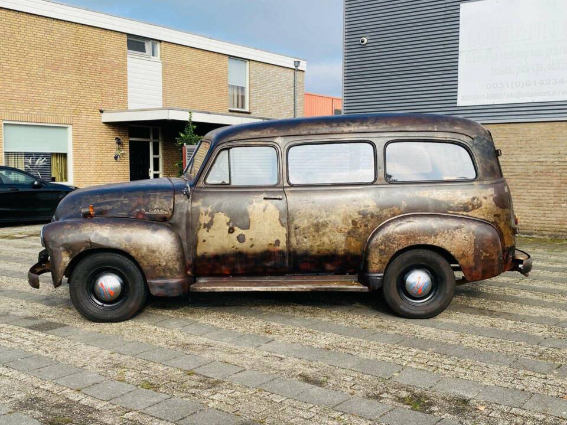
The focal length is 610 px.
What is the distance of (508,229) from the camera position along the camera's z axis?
6.23 metres

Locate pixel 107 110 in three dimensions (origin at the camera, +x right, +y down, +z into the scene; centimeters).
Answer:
(-605, -351, 2105)

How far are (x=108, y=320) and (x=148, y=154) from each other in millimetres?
17435

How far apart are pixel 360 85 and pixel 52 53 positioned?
10.2 metres

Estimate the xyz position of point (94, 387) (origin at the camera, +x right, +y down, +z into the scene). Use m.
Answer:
(-1.34, 1.24, 4.36)

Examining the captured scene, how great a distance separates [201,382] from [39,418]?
111cm

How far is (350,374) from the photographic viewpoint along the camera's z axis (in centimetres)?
460

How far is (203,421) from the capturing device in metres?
3.79

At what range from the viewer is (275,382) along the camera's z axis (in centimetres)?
444

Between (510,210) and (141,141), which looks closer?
(510,210)

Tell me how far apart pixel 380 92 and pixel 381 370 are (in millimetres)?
11229

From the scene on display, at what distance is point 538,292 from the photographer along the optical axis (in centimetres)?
750

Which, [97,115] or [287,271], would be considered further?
[97,115]

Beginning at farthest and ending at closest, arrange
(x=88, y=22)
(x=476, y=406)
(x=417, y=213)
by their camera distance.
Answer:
1. (x=88, y=22)
2. (x=417, y=213)
3. (x=476, y=406)

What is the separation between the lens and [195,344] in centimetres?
539

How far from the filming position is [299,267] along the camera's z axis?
20.5 feet

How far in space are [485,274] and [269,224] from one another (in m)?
2.23

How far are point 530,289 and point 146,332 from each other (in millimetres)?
4767

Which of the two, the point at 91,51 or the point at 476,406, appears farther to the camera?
the point at 91,51

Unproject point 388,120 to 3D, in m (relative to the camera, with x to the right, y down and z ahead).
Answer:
(1.09, -0.96, 6.38)

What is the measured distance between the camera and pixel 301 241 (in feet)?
20.3

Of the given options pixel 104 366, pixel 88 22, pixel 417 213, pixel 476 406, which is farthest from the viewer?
pixel 88 22

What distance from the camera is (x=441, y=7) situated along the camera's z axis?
13969 mm
